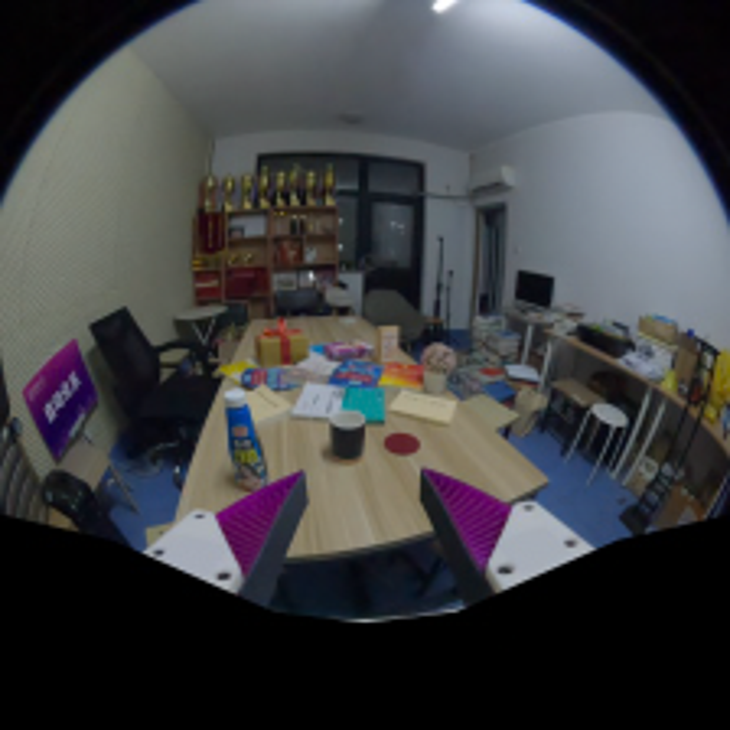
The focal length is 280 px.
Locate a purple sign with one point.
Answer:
(60, 395)

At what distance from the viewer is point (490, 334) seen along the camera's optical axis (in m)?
2.65

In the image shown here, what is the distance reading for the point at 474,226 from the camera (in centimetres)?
385.9

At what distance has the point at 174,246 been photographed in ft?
7.38

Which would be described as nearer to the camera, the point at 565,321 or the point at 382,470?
the point at 382,470

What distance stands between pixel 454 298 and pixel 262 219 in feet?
9.96

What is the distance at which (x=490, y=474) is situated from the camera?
0.57 m

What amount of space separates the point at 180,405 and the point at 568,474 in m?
2.48

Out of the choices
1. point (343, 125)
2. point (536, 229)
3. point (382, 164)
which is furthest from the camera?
point (382, 164)

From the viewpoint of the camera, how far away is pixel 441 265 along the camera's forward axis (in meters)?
3.98

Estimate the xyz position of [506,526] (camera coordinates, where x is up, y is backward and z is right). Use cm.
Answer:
(-6.0, -8.2, 5.1)

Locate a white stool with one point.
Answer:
(601,418)

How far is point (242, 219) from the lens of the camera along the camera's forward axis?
9.803 feet

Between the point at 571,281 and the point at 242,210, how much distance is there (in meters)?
3.69

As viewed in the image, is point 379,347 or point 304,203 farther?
point 304,203

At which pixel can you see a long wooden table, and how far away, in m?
(360, 483), 0.559 m

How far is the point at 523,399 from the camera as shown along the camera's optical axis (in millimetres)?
1991

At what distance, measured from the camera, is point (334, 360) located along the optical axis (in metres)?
1.19

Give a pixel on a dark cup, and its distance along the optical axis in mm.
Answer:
(347,431), 593 mm

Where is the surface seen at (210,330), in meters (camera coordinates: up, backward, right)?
(0.342, -2.650, -1.639)

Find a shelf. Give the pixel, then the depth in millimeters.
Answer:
(275, 236), 3058 millimeters

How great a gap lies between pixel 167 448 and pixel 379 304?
2.65m
